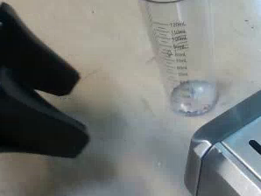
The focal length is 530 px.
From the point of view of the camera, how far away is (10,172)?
42.4cm

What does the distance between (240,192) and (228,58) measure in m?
0.187

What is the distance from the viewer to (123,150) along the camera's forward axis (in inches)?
16.34

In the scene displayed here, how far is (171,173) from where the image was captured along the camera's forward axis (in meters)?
0.389

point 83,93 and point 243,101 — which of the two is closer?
point 243,101

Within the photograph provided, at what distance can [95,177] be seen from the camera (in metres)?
0.401

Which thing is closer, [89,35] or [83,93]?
[83,93]

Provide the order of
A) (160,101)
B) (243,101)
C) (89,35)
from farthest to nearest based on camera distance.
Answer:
(89,35) > (160,101) > (243,101)

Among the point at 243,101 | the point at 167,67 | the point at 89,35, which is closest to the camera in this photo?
the point at 243,101

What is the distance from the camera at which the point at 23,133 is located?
325mm

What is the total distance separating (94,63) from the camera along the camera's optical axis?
0.499 metres

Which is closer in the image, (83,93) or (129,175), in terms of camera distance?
(129,175)

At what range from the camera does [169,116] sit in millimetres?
431

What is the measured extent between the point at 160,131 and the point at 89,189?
71 millimetres

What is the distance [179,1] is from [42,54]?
0.384ft

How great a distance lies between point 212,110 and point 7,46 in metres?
0.163

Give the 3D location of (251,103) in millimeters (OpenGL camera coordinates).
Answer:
(81, -4, -350)

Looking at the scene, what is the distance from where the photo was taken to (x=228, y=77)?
448 mm

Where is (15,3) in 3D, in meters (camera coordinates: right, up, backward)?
(-0.123, 0.102, -0.599)

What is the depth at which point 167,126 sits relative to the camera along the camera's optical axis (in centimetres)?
42.3

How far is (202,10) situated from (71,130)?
116 millimetres

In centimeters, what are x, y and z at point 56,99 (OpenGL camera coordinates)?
(-6.4, -0.1, -47.4)
